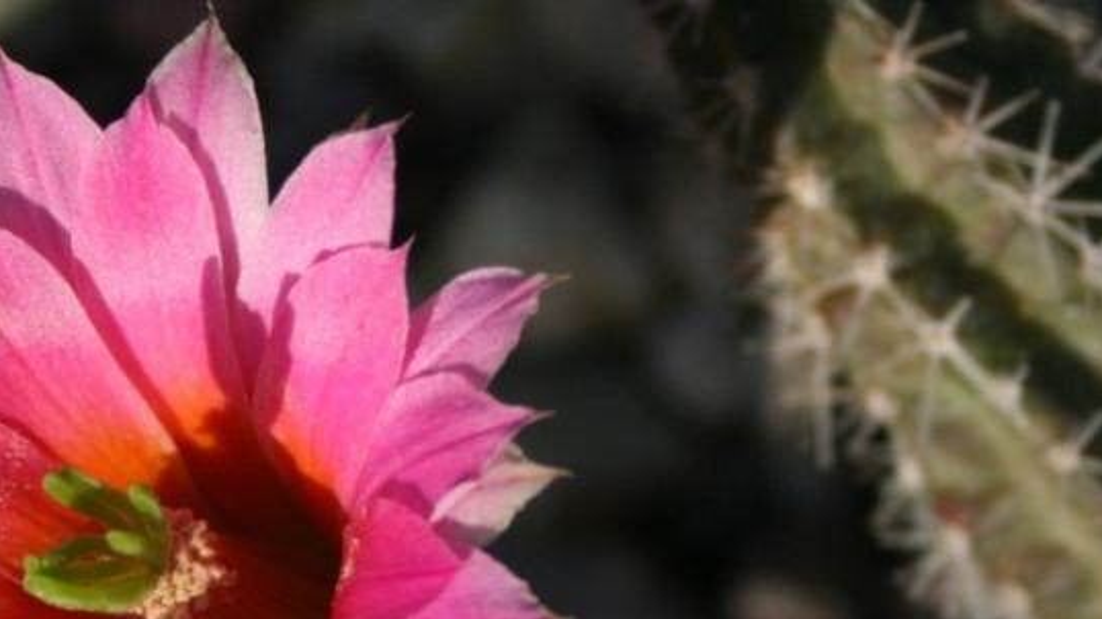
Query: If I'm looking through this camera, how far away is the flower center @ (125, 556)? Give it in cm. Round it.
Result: 24 centimetres
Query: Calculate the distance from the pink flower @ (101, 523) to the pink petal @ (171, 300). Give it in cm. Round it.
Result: 2 centimetres
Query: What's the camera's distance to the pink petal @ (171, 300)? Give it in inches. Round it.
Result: 9 inches
